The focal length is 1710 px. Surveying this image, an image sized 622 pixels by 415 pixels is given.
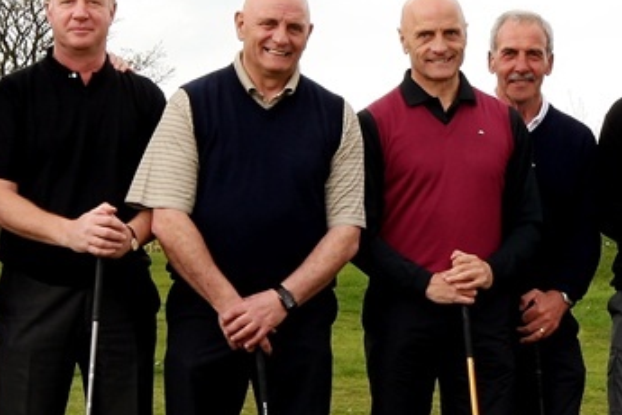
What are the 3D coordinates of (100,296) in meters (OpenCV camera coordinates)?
(-0.76, 0.32, 6.15)

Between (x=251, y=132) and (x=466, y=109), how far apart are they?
0.82m

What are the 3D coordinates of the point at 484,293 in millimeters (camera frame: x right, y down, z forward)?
(647, 319, 6358)

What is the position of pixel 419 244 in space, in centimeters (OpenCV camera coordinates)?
(40, 14, 633)

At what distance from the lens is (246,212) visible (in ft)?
20.2

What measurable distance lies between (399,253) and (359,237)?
0.16 m

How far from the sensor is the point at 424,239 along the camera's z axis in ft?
20.8

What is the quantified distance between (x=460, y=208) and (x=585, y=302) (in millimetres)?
13357

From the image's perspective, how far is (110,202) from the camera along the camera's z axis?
6.28 metres

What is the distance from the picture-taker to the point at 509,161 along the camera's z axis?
643 centimetres

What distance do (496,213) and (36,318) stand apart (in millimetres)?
1750

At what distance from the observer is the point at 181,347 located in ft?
20.4

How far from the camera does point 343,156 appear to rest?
623 cm

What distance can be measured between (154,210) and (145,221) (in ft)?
0.36

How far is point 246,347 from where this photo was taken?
6043mm

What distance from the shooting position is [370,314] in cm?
646

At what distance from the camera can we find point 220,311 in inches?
237

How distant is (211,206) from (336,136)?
0.52 metres
